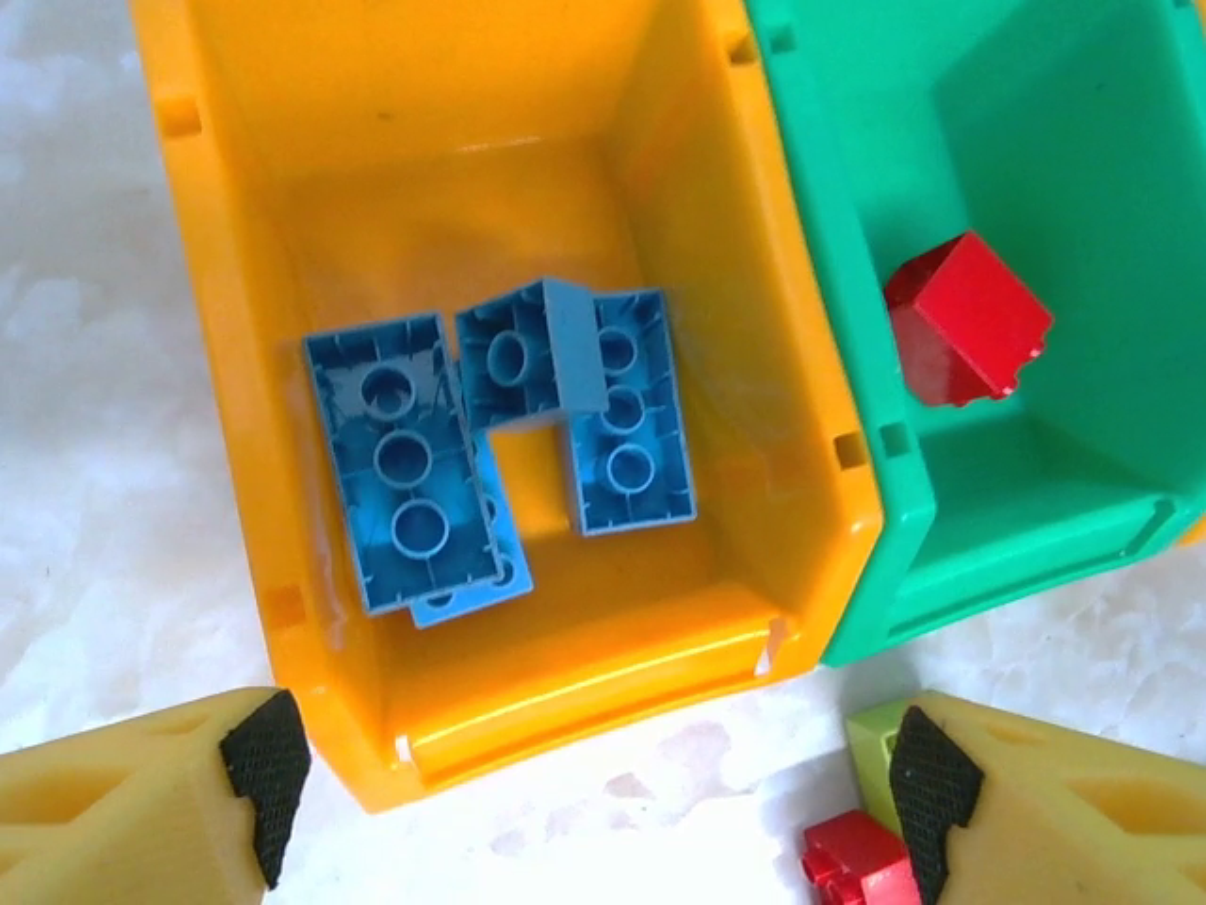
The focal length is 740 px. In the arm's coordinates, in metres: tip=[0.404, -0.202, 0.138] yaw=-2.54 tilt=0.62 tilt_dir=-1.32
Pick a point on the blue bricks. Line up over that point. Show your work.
Blue bricks: at (406, 474)
Where the gripper would land: (504, 643)
Error right in the image ≈ -0.025 m
Error up in the image ≈ 0.040 m
Image right, in the arm's axes = (cos(yaw), sin(yaw)) = (cos(-2.54), sin(-2.54)) = (-0.824, -0.566)
Image up, in the arm's axes = (-sin(yaw), cos(yaw)) = (0.566, -0.824)
Move = error right × image right + error up × image up = -0.025 × (-0.824, -0.566) + 0.040 × (0.566, -0.824) = (0.043, -0.019) m
Target = tip + move = (0.404, -0.202) + (0.043, -0.019) = (0.447, -0.221) m
Distance to move = √(0.043² + (-0.019)²) = 0.047 m
Lined up before the move (within 0.02 m)? 0.047 ≥ 0.02, so no
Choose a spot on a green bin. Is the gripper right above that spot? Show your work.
Green bin: at (1056, 114)
Where the gripper would land: (504, 643)
Error right in the image ≈ 0.156 m
Error up in the image ≈ 0.150 m
Image right, in the arm's axes = (cos(yaw), sin(yaw)) = (cos(-2.54), sin(-2.54)) = (-0.824, -0.566)
Image up, in the arm's axes = (-sin(yaw), cos(yaw)) = (0.566, -0.824)
Move = error right × image right + error up × image up = 0.156 × (-0.824, -0.566) + 0.150 × (0.566, -0.824) = (-0.044, -0.212) m
Target = tip + move = (0.404, -0.202) + (-0.044, -0.212) = (0.360, -0.414) m
Distance to move = √((-0.044)² + (-0.212)²) = 0.217 m
Lined up (within 0.02 m)? 0.217 ≥ 0.02, so no
